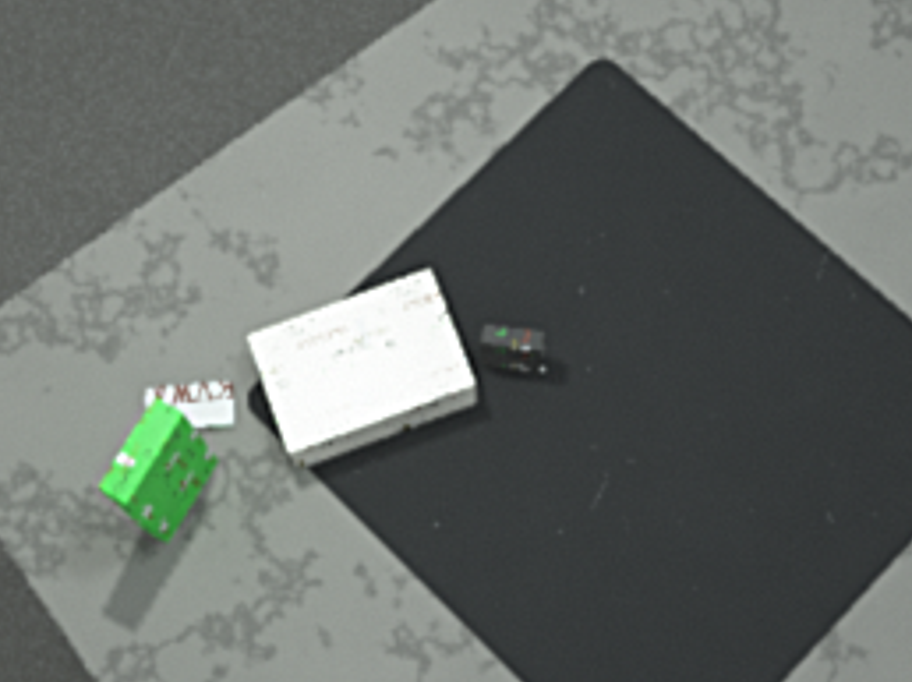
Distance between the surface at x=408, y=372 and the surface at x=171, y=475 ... 0.155 m
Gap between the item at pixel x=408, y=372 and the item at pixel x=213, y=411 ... 0.020 m
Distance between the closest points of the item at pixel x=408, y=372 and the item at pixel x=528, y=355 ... 0.012 m
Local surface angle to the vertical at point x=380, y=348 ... 90°
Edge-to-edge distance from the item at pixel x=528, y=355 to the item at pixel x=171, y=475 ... 0.176 m
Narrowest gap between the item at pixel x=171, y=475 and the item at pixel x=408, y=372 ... 0.045 m
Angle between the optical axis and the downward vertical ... 16°
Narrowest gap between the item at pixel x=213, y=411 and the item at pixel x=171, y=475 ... 0.010 m
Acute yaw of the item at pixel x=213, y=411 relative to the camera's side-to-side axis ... 5°
